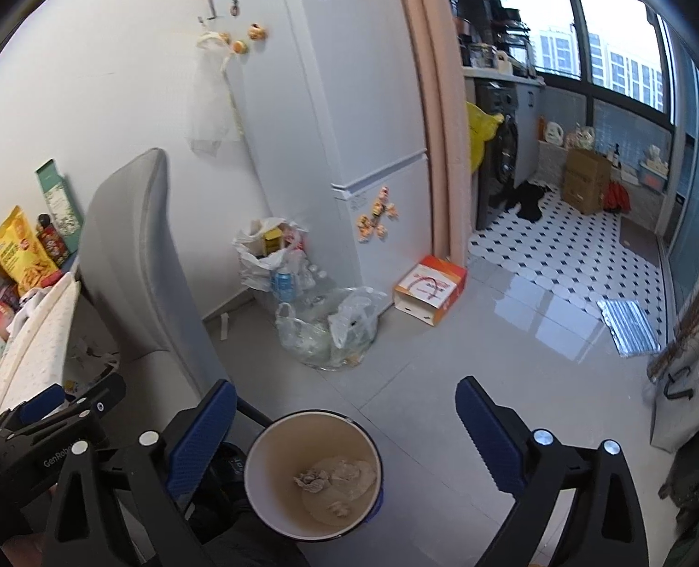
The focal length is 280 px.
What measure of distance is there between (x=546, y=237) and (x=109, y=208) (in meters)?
1.970

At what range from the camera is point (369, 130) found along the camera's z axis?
2.444ft

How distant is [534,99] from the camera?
1.477m

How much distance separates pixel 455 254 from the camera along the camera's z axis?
116.5cm

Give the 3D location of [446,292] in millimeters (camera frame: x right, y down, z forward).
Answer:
(374, 33, 1051)

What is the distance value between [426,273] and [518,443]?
1123 millimetres

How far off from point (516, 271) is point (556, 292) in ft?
0.754

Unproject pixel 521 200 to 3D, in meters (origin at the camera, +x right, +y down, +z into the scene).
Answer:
(1.256, -0.626, 1.735)

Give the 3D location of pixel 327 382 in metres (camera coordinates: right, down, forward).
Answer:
(-0.079, 0.353, 0.964)

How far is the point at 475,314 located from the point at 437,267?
10.04 inches

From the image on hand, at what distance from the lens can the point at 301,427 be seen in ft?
1.590

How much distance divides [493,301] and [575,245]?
808 mm

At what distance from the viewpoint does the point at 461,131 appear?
83.4cm

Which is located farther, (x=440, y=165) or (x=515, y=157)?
(x=515, y=157)

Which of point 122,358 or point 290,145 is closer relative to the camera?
point 122,358

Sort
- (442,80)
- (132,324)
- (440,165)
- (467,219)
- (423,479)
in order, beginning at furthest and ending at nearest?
(467,219), (440,165), (442,80), (423,479), (132,324)

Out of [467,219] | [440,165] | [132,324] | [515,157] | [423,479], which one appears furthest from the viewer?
[515,157]

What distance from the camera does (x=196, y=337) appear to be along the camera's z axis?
1.394ft

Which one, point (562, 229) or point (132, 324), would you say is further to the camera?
point (562, 229)

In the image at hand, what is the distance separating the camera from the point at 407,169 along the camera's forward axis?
929 mm

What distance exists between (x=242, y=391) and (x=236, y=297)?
1.674ft

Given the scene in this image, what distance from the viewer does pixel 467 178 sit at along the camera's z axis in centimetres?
96.6

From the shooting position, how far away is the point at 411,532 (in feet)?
1.731
